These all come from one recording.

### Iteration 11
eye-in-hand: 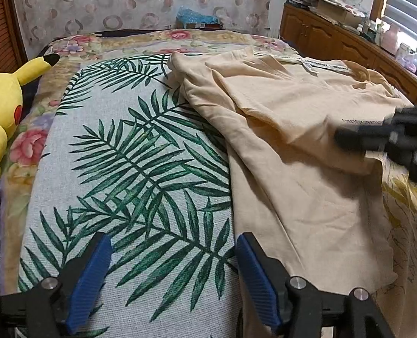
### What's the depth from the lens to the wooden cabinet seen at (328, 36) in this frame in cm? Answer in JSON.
{"answer_cm": 142.8}

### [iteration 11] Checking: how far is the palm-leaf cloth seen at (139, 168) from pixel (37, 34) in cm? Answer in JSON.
{"answer_cm": 207.8}


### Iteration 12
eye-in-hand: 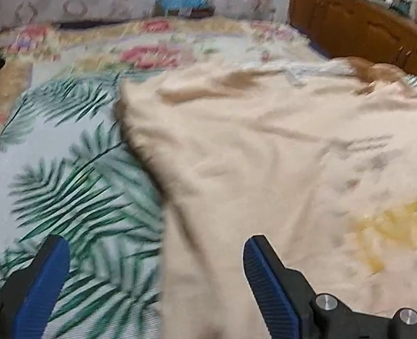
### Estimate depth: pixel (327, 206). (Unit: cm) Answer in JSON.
{"answer_cm": 22.3}

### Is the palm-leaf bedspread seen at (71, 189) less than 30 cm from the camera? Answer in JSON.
{"answer": true}

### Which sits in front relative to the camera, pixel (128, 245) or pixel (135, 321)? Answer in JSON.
{"answer": "pixel (135, 321)"}

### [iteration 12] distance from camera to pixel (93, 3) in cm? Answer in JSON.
{"answer_cm": 166.1}

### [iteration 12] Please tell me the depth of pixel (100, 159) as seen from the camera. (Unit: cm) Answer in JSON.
{"answer_cm": 23.3}


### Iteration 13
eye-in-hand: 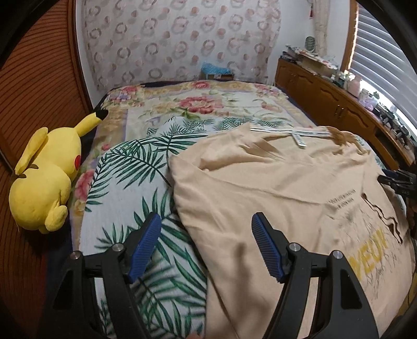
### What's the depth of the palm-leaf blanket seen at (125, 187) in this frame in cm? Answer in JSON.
{"answer_cm": 18.0}

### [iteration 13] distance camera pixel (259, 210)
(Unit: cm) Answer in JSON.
{"answer_cm": 16.6}

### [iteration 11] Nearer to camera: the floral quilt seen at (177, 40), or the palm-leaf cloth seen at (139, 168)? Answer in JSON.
{"answer": "palm-leaf cloth"}

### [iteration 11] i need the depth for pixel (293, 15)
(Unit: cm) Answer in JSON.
{"answer_cm": 172.2}

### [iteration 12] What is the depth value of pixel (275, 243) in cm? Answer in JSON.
{"answer_cm": 19.4}

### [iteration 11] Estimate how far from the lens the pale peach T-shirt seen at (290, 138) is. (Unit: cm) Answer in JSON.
{"answer_cm": 16.7}

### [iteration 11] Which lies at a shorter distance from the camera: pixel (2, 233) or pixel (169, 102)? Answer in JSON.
{"answer": "pixel (169, 102)"}

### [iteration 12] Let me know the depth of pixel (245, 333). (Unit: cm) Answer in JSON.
{"answer_cm": 14.9}

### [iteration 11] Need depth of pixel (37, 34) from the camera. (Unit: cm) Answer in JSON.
{"answer_cm": 128.5}

